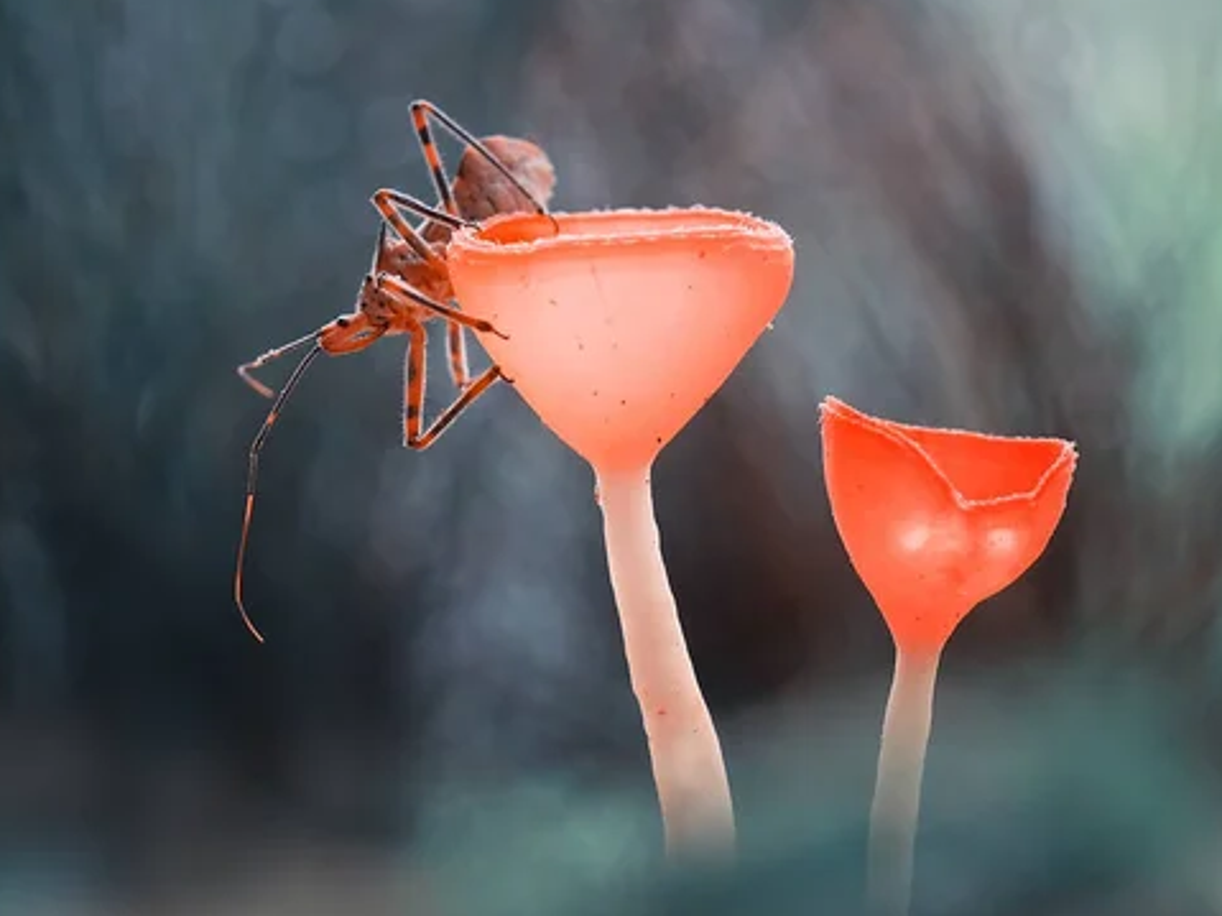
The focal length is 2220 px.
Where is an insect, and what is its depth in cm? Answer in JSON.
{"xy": [414, 289], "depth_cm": 12.6}
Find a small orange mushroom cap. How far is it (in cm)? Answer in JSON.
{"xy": [621, 315], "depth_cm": 10.3}
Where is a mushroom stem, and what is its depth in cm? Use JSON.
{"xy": [664, 669], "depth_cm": 11.0}
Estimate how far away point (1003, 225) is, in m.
0.122
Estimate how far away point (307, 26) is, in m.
0.132
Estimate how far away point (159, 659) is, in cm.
12.7
